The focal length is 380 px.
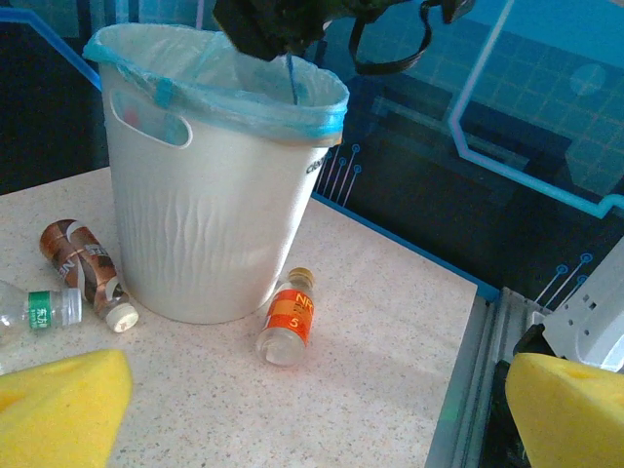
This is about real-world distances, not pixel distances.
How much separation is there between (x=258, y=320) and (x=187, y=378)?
4.88 inches

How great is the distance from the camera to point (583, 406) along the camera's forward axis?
0.221 ft

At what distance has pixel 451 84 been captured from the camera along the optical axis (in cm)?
65.5

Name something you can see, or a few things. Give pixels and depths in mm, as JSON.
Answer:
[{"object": "table", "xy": [390, 331], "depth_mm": 565}, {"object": "orange-labelled bottle", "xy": [290, 321], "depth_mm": 446}]

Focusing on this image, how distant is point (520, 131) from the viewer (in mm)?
632

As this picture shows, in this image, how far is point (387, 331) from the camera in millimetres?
564

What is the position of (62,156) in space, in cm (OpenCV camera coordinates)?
(-42.4, -13.1, 63.9)

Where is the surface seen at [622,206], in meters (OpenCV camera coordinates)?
(0.496, -0.044, 0.600)

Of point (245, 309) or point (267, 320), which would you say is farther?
point (245, 309)

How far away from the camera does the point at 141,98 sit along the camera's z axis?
299 millimetres

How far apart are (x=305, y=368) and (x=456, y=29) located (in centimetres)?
58.1

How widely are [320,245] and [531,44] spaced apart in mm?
466

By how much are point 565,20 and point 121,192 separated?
64.7cm

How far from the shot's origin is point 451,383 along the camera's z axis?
52.3 cm

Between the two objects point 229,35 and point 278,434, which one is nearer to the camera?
point 229,35

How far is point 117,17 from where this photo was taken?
60.9 centimetres

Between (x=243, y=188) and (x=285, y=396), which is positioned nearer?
(x=243, y=188)

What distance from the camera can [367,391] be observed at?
1.543ft
